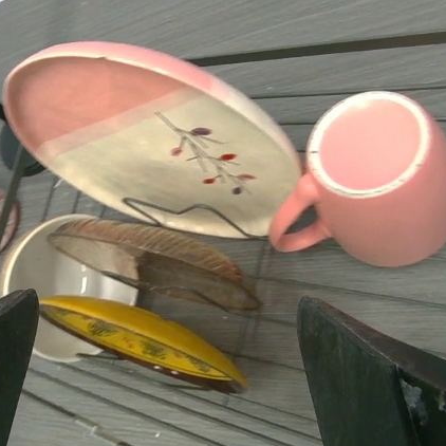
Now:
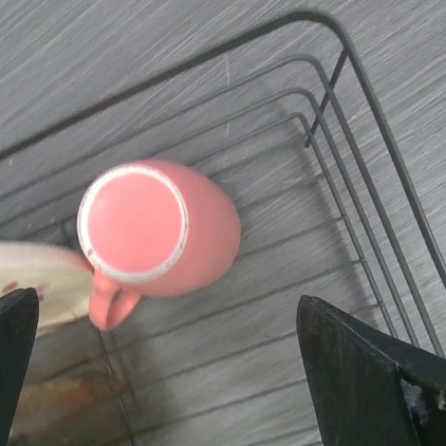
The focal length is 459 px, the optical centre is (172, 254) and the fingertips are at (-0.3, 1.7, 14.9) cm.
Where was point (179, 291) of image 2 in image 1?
[361, 249]
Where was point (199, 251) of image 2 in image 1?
[411, 205]
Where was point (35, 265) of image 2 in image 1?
[267, 135]
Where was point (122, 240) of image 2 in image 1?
[348, 154]
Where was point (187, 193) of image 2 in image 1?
[433, 144]
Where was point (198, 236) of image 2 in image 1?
[420, 187]
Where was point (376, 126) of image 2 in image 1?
out of view
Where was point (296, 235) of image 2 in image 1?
out of view
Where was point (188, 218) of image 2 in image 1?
[423, 161]
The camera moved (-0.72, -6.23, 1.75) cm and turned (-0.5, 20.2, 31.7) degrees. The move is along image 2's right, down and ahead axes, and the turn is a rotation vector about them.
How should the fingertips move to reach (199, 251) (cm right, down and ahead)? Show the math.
In image 1: (411, 205)
Lens distortion: small
Corrected for the turn = (411, 205) rotated by (0.5, -20.2, -31.7) degrees = (184, 140)
Parallax in y = 140 - 251 = -111 px
Pixels from centre = 140 - 254 = -114 px
Depth = (focal length * move down - pixels from centre * move ahead) / parallax = (459 * (-6.23) - (-114) * 1.75) / (-111) = (-2859.57 - (-199.5)) / (-111) = -2660.07 / (-111) = 24.0 cm
Right of the camera = (x - centre x) * depth / focal length = (199 - 172) * 24.0 / 459 = 1.4 cm
Down from the camera = (y - centre y) * depth / focal length = (251 - 254) * 24.0 / 459 = -0.2 cm
Offset = (right, down, depth) - fingertips = (1.4, -0.2, 24.0) - (-0.3, 1.7, 14.9) = (1.7, -1.9, 9.1) cm
Between the fingers? no
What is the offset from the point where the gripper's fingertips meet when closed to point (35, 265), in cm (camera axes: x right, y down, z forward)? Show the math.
In image 1: (267, 135)
Lens distortion: small
Corrected for the turn = (267, 135) rotated by (0.5, -20.2, -31.7) degrees = (32, 141)
Parallax in y = 141 - 265 = -124 px
Pixels from centre = 141 - 254 = -113 px
Depth = (focal length * move down - pixels from centre * move ahead) / parallax = (459 * (-6.23) - (-113) * 1.75) / (-124) = (-2859.57 - (-197.75)) / (-124) = -2661.82 / (-124) = 21.5 cm
Right of the camera = (x - centre x) * depth / focal length = (35 - 172) * 21.5 / 459 = -6.4 cm
Down from the camera = (y - centre y) * depth / focal length = (265 - 254) * 21.5 / 459 = 0.5 cm
Offset = (right, down, depth) - fingertips = (-6.4, 0.5, 21.5) - (-0.3, 1.7, 14.9) = (-6.1, -1.2, 6.6) cm
Between the fingers? no
